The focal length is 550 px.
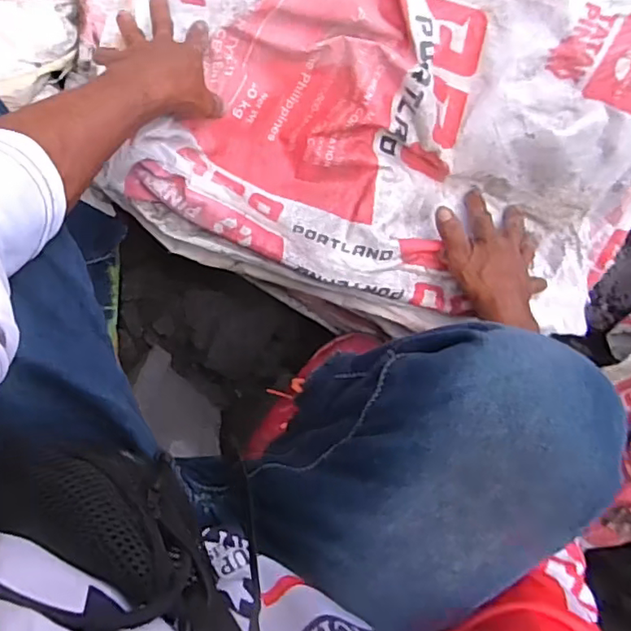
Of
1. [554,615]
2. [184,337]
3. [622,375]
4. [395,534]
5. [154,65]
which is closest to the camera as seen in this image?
[395,534]

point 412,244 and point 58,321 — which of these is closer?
point 58,321

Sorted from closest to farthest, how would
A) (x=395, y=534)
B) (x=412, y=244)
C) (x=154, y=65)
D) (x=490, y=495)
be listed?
(x=490, y=495) → (x=395, y=534) → (x=154, y=65) → (x=412, y=244)

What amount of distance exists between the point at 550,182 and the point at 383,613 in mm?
495

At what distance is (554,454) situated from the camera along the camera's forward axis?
0.288 metres

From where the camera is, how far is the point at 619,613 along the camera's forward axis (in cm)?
79.4

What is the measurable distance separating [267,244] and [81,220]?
0.732 feet

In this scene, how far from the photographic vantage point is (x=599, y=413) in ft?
1.004

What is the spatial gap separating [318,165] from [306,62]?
108 mm

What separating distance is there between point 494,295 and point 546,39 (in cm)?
24.6

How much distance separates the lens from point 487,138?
0.600 m

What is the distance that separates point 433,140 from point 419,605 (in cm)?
43.5

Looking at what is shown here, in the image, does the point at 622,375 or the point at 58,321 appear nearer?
the point at 58,321

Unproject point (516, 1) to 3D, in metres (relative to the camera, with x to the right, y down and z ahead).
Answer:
(0.185, -0.299, 0.522)

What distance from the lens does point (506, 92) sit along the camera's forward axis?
1.856ft

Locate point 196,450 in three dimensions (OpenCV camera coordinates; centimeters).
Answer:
(-13.3, 13.9, 60.8)

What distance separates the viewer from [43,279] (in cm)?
34.7

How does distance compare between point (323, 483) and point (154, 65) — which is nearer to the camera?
point (323, 483)

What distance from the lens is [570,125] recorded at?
1.929 ft

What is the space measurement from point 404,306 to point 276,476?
279mm

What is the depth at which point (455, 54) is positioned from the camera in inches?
21.91

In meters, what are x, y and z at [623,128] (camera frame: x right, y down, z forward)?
(0.300, -0.193, 0.591)

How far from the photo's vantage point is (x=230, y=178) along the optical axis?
55.6 cm
